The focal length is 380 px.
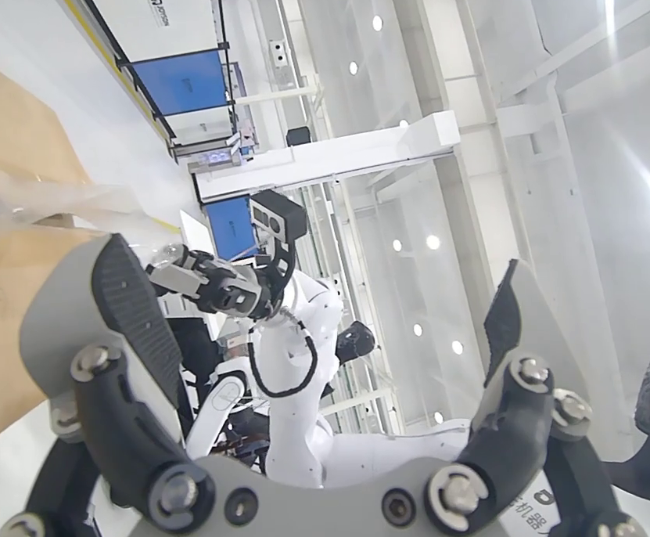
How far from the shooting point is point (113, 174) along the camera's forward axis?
9.777 ft

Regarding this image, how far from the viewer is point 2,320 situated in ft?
0.70

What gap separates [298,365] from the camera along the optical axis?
0.46 m

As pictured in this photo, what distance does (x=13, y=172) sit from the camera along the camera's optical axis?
24.6 centimetres

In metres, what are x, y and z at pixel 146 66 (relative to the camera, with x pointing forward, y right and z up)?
(3.888, -1.969, 2.215)

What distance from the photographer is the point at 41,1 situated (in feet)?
7.00

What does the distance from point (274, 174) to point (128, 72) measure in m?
3.00

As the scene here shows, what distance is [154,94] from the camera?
4.52 meters

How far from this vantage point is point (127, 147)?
11.700 ft

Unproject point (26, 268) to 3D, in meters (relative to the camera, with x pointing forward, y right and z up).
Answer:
(0.246, -0.204, 0.000)

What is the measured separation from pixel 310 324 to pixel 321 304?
0.104 ft

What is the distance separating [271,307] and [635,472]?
463mm

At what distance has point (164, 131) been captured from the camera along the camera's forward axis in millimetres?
5709

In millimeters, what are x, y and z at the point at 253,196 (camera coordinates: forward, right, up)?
(409, -79, 80)

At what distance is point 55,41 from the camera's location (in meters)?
2.28
